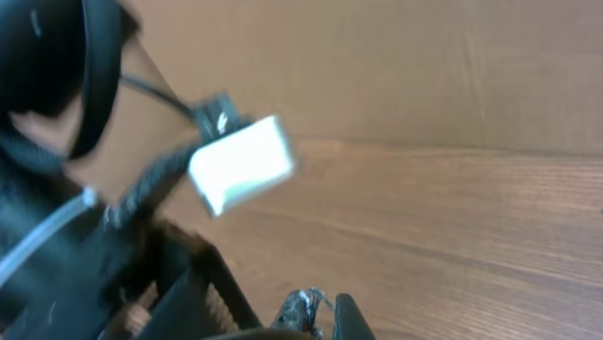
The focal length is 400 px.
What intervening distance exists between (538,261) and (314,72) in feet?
1.240

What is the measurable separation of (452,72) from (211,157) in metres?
0.372

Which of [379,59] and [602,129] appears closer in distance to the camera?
[602,129]

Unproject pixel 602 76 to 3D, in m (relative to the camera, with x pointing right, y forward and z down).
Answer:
(0.285, 0.355, -0.088)

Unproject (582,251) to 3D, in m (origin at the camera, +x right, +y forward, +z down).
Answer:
(0.258, 0.346, 0.075)

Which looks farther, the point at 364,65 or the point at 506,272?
the point at 364,65

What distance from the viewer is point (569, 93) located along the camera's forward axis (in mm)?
385

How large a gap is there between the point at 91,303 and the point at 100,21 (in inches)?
3.98

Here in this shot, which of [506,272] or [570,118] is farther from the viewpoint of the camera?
[570,118]

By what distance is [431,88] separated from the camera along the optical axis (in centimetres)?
48.0

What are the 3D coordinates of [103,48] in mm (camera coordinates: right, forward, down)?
(-75, 158, -47)

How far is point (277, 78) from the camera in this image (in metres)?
0.644

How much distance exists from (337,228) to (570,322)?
0.885ft

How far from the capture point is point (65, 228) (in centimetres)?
15.1

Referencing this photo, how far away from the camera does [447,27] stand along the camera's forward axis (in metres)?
0.415

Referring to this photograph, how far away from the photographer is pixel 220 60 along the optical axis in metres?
0.701

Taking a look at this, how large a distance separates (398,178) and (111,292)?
44.1cm

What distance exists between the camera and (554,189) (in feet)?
1.335

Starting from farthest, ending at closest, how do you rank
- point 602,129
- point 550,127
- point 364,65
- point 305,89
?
point 305,89 → point 364,65 → point 550,127 → point 602,129

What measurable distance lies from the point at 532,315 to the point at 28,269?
1.170 feet

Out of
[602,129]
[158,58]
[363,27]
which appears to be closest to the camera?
[602,129]

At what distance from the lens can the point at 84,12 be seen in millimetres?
151

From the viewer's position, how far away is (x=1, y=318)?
0.141 m
